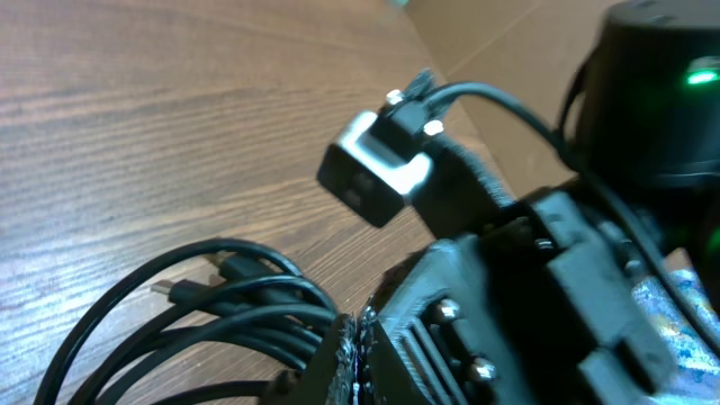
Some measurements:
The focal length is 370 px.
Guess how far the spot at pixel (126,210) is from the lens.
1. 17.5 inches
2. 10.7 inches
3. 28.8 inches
2. 10.7 inches
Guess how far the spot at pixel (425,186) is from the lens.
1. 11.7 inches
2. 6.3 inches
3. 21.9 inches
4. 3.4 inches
2. 6.3 inches
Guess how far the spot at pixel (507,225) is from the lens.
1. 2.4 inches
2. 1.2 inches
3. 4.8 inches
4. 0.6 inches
3. 4.8 inches
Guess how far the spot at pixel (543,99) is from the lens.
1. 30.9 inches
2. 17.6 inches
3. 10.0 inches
1. 30.9 inches
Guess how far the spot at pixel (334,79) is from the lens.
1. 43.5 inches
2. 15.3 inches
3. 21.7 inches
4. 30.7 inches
3. 21.7 inches
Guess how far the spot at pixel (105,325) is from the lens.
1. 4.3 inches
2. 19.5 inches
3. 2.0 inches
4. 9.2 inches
4. 9.2 inches
